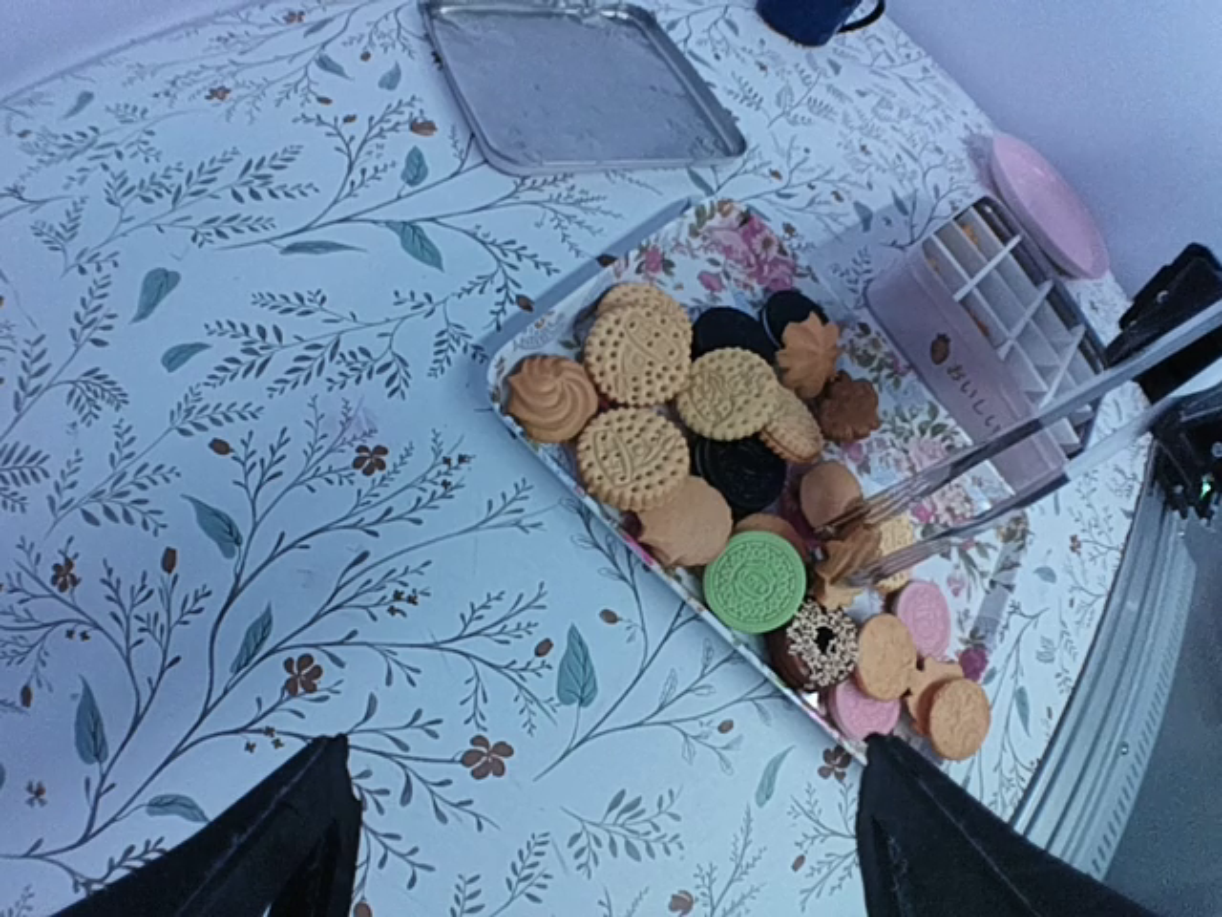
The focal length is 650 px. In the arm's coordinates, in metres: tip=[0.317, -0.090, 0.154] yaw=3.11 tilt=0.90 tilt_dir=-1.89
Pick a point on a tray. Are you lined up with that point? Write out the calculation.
Tray: pixel (566, 86)
Where the gripper would land if it went straight down: (470, 737)
Error right in the picture ~ 0.025 m
Error up in the picture ~ 0.378 m
Picture right, in the arm's axes = (cos(yaw), sin(yaw)) = (cos(3.11), sin(3.11)) = (-1.000, 0.032)
Picture up, in the arm's axes = (-sin(yaw), cos(yaw)) = (-0.032, -1.000)
Move = error right * picture right + error up * picture up = 0.025 * (-1.000, 0.032) + 0.378 * (-0.032, -1.000) = (-0.037, -0.377) m
Target = tip + move = (0.317, -0.090) + (-0.037, -0.377) = (0.280, -0.467) m
Distance to move = sqrt((-0.037)**2 + (-0.377)**2) = 0.379 m
Lined up (within 0.02 m)? 0.379 >= 0.02, so no
